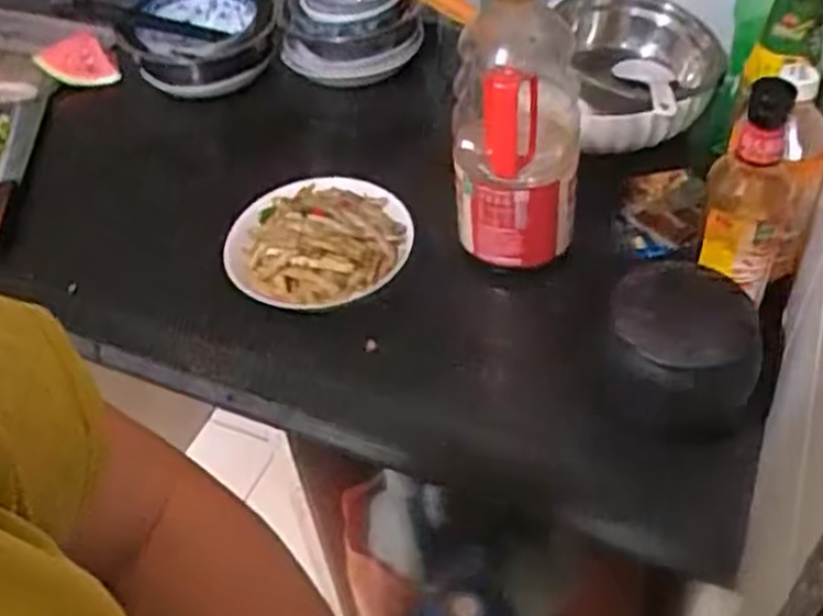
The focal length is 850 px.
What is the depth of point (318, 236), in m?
0.824
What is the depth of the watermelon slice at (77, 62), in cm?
118.5
